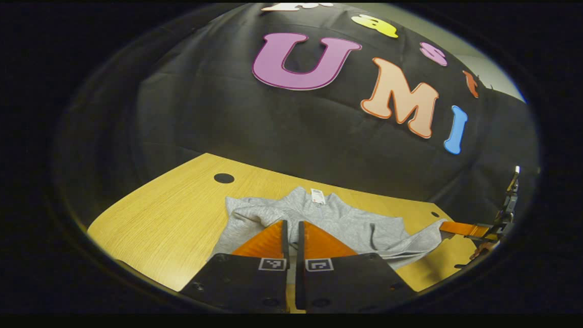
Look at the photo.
what's the real distance the black booth wall located at (256, 127) to the white tag located at (317, 196)
I need it in meters. Return JSON. Answer: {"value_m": 0.307}
Could you estimate how far the black booth wall located at (256, 127) is from the camera, in meters? Return JSON. Answer: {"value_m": 0.495}
Does the white tag located at (317, 196) sit beyond the 1 meter mark from the camera? Return JSON. Answer: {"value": false}
delta depth the point at (412, 117) vs the grey garment located at (348, 224), in meters? Return JSON. Answer: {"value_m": 0.080}
Estimate depth: the point at (425, 148). I need it in meters. Return JSON. Answer: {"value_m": 0.492}
How far into the scene is the point at (245, 100), counting from the camera, in meters? Return JSON. Answer: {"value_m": 0.454}
From where this photo was taken, how far away is the point at (415, 97), in meters? Return JSON. Answer: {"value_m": 0.405}
Kindly provide the distance between the grey garment located at (348, 224) and the point at (245, 100). I need it in meters. Return JSON. Answer: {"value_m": 0.494}
